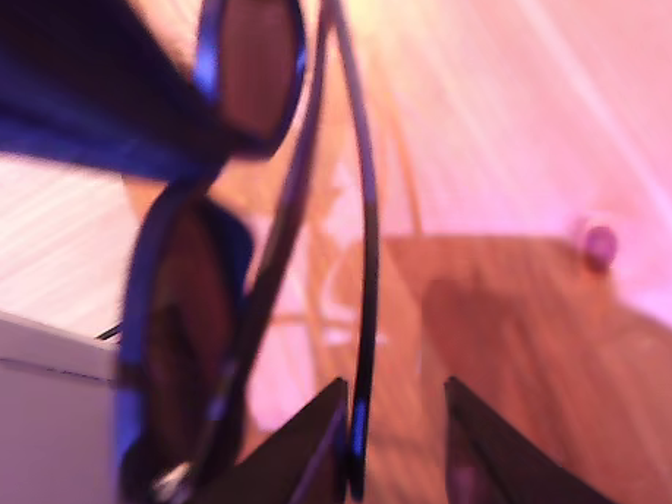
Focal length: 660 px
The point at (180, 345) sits 115 mm from the camera.
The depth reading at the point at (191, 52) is 292 mm.
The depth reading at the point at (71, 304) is 1235 mm.
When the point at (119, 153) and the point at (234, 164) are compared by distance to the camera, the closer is the point at (119, 153).
